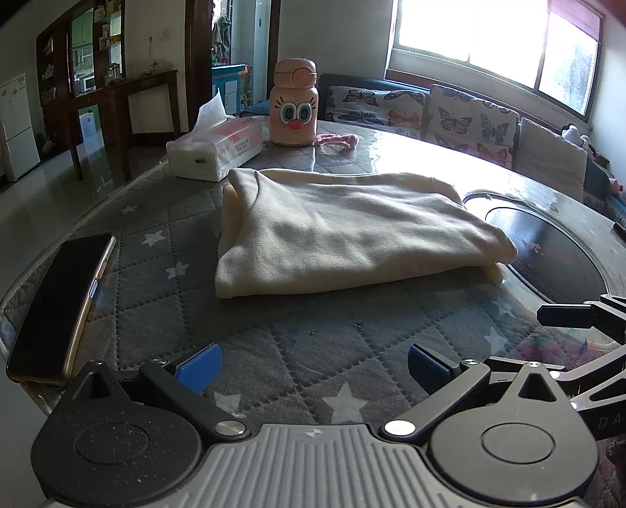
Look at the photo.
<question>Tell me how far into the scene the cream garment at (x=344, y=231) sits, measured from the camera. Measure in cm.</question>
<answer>24.1 cm</answer>
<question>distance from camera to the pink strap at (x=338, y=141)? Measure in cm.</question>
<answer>44.8 cm</answer>
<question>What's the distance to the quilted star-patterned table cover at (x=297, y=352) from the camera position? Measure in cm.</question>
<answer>17.9 cm</answer>
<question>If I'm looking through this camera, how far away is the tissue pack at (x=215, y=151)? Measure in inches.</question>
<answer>12.3 in</answer>
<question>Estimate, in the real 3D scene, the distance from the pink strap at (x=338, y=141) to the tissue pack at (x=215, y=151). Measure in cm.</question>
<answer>22.2 cm</answer>
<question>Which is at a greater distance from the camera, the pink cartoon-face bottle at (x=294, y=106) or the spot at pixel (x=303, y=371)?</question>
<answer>the pink cartoon-face bottle at (x=294, y=106)</answer>
